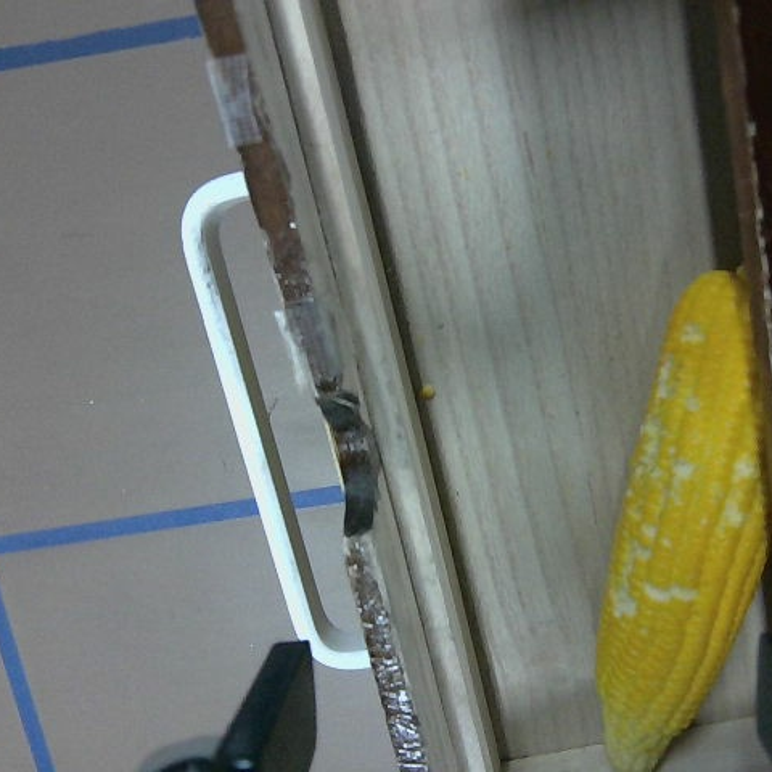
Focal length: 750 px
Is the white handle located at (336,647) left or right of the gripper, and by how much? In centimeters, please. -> 5.9 cm to the left.
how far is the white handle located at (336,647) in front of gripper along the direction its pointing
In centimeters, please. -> 8.8 cm.
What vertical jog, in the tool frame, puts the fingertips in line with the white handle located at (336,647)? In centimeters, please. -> 4.0 cm down.
